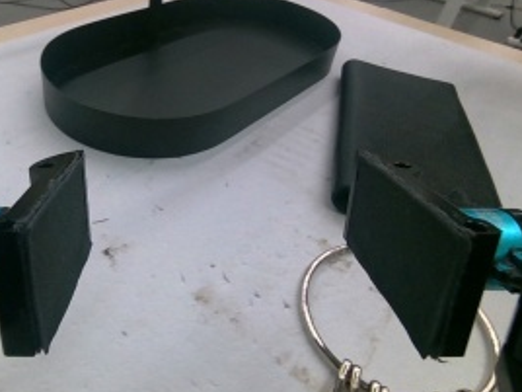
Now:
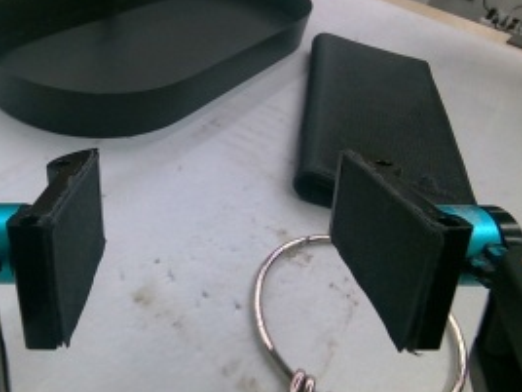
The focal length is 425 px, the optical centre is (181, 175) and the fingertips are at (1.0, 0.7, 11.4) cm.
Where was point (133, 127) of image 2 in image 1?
[182, 148]
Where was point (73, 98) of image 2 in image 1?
[131, 123]
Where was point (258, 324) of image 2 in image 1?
[306, 321]
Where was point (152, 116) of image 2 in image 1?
[200, 138]
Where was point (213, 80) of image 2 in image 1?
[253, 106]
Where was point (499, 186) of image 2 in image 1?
out of view
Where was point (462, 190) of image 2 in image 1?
[492, 203]
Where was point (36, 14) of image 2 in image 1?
[90, 48]
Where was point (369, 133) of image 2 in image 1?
[400, 151]
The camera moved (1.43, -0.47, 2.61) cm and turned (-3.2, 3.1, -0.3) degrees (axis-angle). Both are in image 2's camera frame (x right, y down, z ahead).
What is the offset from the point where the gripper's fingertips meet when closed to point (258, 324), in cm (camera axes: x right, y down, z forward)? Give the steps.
Match in image 1: (306, 321)
Lens distortion: small
Without the rotation = (306, 321) rotated by (3.2, -3.1, 0.3) degrees = (279, 294)
Shift in y = 294 − 324 = -30 px
Pixels from centre = 294 − 175 = 119 px
Depth = (focal length × move down − pixels from centre × move ahead) ÷ shift = (425 × (-0.47) − 119 × 2.61) ÷ (-30) = (-199.75 − 310.59) ÷ (-30) = -510.34 ÷ (-30) = 17.0 cm
Right of the camera = (x − centre x) × depth ÷ focal length = (258 − 181) × 17.0 ÷ 425 = 3.1 cm
Down from the camera = (y − centre y) × depth ÷ focal length = (324 − 175) × 17.0 ÷ 425 = 6.0 cm
From the fingertips = (right, down, depth) − fingertips = (3.1, 6.0, 17.0) − (1.0, 0.7, 11.4) = (2.1, 5.3, 5.6) cm
If I closed now, would that point be between the fingertips? no
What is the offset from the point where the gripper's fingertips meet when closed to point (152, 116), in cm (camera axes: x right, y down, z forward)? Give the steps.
Match in image 1: (200, 138)
Lens distortion: small
Without the rotation = (200, 138) rotated by (3.2, -3.1, 0.3) degrees = (177, 114)
Shift in x = 177 − 152 = 25 px
Pixels from centre = 177 − 181 = -4 px
Depth = (focal length × move right − pixels from centre × move ahead) ÷ shift = (425 × 1.43 − (-4) × 2.61) ÷ 25 = (607.75 − (-10.44)) ÷ 25 = 618.19 ÷ 25 = 24.7 cm
Right of the camera = (x − centre x) × depth ÷ focal length = (152 − 181) × 24.7 ÷ 425 = -1.7 cm
Down from the camera = (y − centre y) × depth ÷ focal length = (116 − 175) × 24.7 ÷ 425 = -3.4 cm
From the fingertips = (right, down, depth) − fingertips = (-1.7, -3.4, 24.7) − (1.0, 0.7, 11.4) = (-2.7, -4.1, 13.3) cm
If I closed now, would that point be between the fingertips? no
